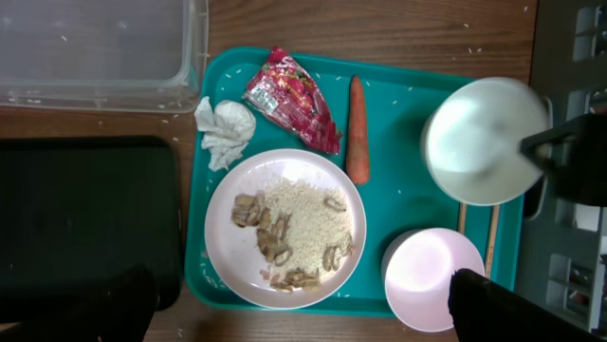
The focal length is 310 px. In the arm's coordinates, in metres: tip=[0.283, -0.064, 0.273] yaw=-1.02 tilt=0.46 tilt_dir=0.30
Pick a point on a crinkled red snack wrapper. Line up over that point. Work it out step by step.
Crinkled red snack wrapper: at (283, 94)
Where the gripper would land: (275, 198)
Gap right in the image ≈ 0.008 m
Gap up in the image ≈ 0.120 m
Image right, in the arm's axes = (cos(yaw), sin(yaw)) = (cos(-1.02), sin(-1.02)) = (0.523, -0.852)
Image up, in the arm's axes = (-sin(yaw), cos(yaw)) = (0.852, 0.523)
Move = gap right * image right + gap up * image up = 0.008 * (0.523, -0.852) + 0.120 * (0.852, 0.523) = (0.106, 0.056) m
Goal = tip + move = (0.283, -0.064) + (0.106, 0.056) = (0.389, -0.008) m
Distance to move = sqrt(0.106^2 + 0.056^2) = 0.120 m
Lined up before moving (within 0.02 m)? 0.120 >= 0.02, so no
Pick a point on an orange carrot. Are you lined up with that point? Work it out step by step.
Orange carrot: at (357, 157)
Where the gripper would land: (275, 198)
Gap right in the image ≈ 0.094 m
Gap up in the image ≈ 0.049 m
Image right, in the arm's axes = (cos(yaw), sin(yaw)) = (cos(-1.02), sin(-1.02)) = (0.523, -0.852)
Image up, in the arm's axes = (-sin(yaw), cos(yaw)) = (0.852, 0.523)
Move = gap right * image right + gap up * image up = 0.094 * (0.523, -0.852) + 0.049 * (0.852, 0.523) = (0.091, -0.054) m
Goal = tip + move = (0.283, -0.064) + (0.091, -0.054) = (0.374, -0.118) m
Distance to move = sqrt(0.091^2 + (-0.054)^2) = 0.106 m
Lined up (within 0.02 m)? 0.106 >= 0.02, so no
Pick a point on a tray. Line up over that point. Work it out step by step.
Tray: at (405, 93)
Where the gripper would land: (275, 198)
Gap right in the image ≈ 0.162 m
Gap up in the image ≈ 0.132 m
Image right, in the arm's axes = (cos(yaw), sin(yaw)) = (cos(-1.02), sin(-1.02)) = (0.523, -0.852)
Image up, in the arm's axes = (-sin(yaw), cos(yaw)) = (0.852, 0.523)
Move = gap right * image right + gap up * image up = 0.162 * (0.523, -0.852) + 0.132 * (0.852, 0.523) = (0.197, -0.069) m
Goal = tip + move = (0.283, -0.064) + (0.197, -0.069) = (0.480, -0.133) m
Distance to move = sqrt(0.197^2 + (-0.069)^2) = 0.209 m
Lined up before moving (within 0.02 m)? 0.209 >= 0.02, so no
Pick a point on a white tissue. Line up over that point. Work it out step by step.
White tissue: at (229, 126)
Where the gripper would land: (275, 198)
Gap right in the image ≈ -0.051 m
Gap up in the image ≈ 0.079 m
Image right, in the arm's axes = (cos(yaw), sin(yaw)) = (cos(-1.02), sin(-1.02)) = (0.523, -0.852)
Image up, in the arm's axes = (-sin(yaw), cos(yaw)) = (0.852, 0.523)
Move = gap right * image right + gap up * image up = -0.051 * (0.523, -0.852) + 0.079 * (0.852, 0.523) = (0.041, 0.085) m
Goal = tip + move = (0.283, -0.064) + (0.041, 0.085) = (0.324, 0.021) m
Distance to move = sqrt(0.041^2 + 0.085^2) = 0.094 m
Lined up before moving (within 0.02 m)? 0.094 >= 0.02, so no
